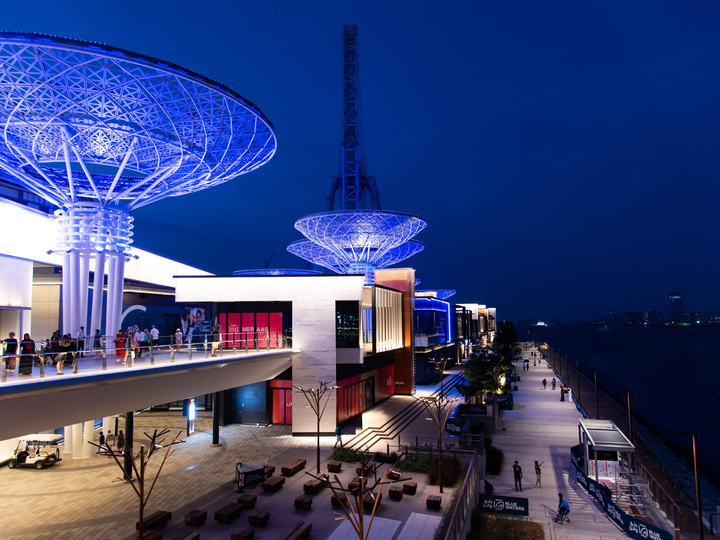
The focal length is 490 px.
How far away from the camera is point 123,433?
1022 inches

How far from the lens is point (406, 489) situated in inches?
784

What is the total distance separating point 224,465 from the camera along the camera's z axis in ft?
77.5

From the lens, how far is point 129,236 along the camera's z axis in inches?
1050

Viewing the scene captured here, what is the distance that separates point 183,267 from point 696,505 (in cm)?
3914

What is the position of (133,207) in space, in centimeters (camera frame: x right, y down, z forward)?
(-1278, -353, 2752)

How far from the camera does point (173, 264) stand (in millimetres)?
39763

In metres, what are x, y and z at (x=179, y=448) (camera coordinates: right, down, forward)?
(-9.88, 9.74, 26.72)

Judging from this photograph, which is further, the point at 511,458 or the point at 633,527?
the point at 511,458

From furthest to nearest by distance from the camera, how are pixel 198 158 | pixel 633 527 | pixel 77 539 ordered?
pixel 198 158 > pixel 633 527 > pixel 77 539

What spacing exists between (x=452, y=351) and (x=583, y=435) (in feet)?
148

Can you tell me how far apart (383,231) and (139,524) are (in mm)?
42113

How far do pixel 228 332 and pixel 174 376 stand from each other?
14979 millimetres

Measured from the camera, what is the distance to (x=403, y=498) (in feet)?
64.4

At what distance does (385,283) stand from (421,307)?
897 inches

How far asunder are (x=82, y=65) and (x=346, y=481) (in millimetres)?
19949

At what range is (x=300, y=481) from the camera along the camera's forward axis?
21.6 m

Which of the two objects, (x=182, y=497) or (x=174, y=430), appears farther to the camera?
(x=174, y=430)

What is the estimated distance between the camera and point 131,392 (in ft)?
56.0

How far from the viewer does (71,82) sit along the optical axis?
20945mm

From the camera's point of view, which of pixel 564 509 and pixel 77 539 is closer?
pixel 77 539

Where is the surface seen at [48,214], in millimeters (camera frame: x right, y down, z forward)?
(-16498, -2918, 25828)

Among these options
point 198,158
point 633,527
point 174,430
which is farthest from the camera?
point 174,430
